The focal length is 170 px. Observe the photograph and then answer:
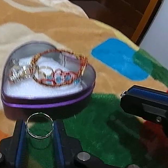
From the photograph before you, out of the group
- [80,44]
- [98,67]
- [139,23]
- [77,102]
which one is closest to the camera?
[77,102]

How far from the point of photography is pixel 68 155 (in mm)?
83

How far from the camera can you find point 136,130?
0.183 meters

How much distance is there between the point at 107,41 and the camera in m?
0.298

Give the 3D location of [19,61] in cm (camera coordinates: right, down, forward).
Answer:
(-7.5, -2.6, 18.2)

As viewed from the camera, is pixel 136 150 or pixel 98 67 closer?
pixel 136 150

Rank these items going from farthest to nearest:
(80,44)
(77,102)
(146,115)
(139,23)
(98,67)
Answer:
(139,23), (80,44), (98,67), (77,102), (146,115)

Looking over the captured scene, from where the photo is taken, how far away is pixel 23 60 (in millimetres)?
185

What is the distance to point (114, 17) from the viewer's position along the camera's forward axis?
1.915 metres

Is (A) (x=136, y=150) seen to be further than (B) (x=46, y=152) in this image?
Yes

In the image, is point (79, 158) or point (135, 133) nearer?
point (79, 158)

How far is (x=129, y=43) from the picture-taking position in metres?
0.332

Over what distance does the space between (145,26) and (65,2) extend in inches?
30.80

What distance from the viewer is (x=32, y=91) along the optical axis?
0.510 feet

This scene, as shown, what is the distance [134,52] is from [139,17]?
1689mm

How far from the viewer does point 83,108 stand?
0.177m

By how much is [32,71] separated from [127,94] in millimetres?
105

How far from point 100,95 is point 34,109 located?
0.085 meters

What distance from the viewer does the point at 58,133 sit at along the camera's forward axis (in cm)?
10.3

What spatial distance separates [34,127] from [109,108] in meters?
0.086

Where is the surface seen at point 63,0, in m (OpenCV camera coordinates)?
(-0.062, -0.319, 0.576)

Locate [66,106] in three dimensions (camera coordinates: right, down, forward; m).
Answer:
(-0.016, 0.020, 0.150)

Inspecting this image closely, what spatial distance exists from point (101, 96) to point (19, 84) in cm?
9.4
